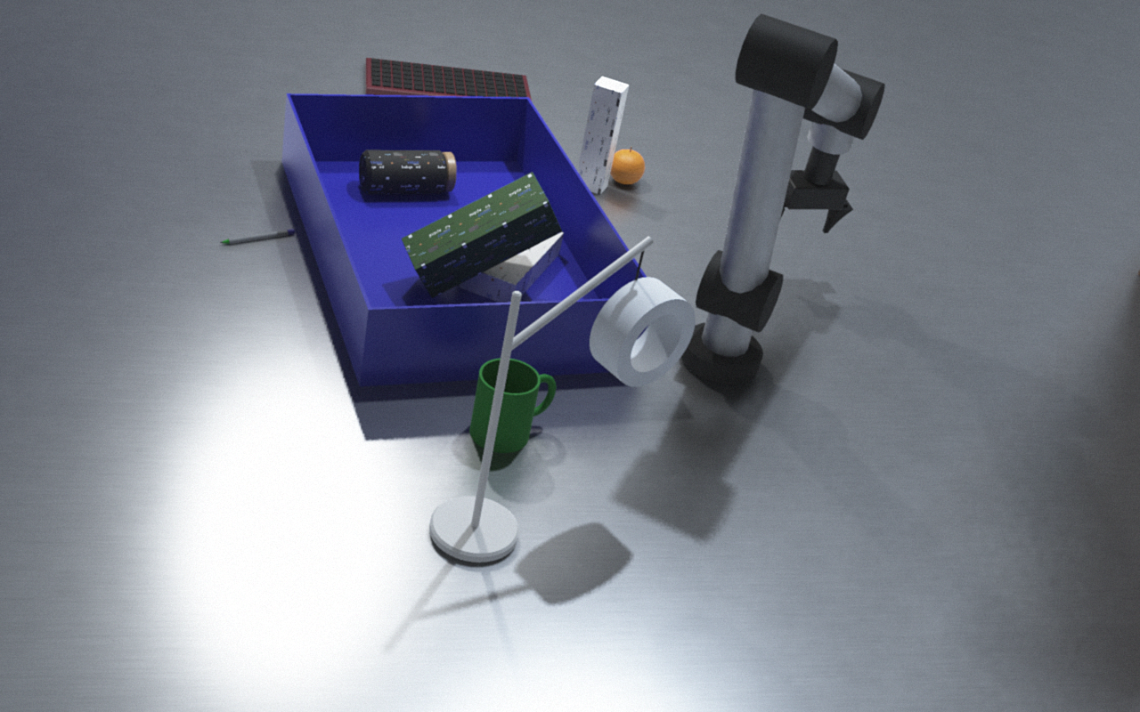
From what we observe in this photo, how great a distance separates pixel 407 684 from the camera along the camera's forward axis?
1.46m

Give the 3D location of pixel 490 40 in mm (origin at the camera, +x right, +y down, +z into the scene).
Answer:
(-158, -627, 2848)

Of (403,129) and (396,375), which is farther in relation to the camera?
(403,129)

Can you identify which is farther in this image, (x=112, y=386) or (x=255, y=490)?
(x=112, y=386)

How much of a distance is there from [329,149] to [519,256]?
418mm

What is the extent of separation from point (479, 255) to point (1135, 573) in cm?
96.0

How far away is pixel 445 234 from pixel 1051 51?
6.462 feet

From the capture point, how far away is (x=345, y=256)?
189.5 cm

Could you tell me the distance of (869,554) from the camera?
175.3 centimetres

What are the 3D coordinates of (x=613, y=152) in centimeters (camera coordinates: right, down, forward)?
(7.2, -33.7, 237.8)

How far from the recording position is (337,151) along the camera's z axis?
7.598ft

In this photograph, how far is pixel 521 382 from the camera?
1.81 metres

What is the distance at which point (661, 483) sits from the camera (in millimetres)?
1796

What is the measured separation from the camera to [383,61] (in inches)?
103.83

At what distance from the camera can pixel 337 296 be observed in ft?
6.41

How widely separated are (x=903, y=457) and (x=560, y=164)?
70.7cm

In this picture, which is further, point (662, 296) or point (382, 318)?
point (382, 318)

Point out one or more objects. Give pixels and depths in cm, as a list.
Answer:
- mug (512, 404): 174.8 cm
- jar (407, 172): 223.1 cm
